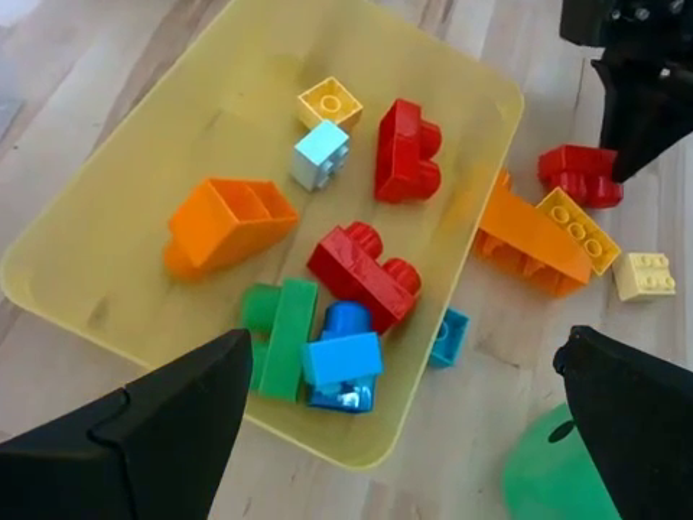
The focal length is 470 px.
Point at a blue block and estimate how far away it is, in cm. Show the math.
Location: (449, 340)
Opposite edges: (439, 368), (458, 313)
Apparent size = √((458 − 439)² + (368 − 313)²) = 58 px
Physical size ≈ 3.4 cm
Distance = focal length × physical size ÷ apparent size = 470 × 3.4 ÷ 58 = 27.6 cm
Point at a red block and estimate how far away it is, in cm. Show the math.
Location: (365, 282)
Opposite edges: (327, 236), (408, 314)
Apparent size = √((408 − 327)² + (314 − 236)²) = 112 px
Physical size ≈ 6.4 cm
Distance = focal length × physical size ÷ apparent size = 470 × 6.4 ÷ 112 = 26.9 cm
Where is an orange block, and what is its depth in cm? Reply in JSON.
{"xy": [234, 218], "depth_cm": 23.1}
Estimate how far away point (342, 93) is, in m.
0.326
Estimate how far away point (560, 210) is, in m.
0.331
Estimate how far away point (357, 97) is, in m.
0.349
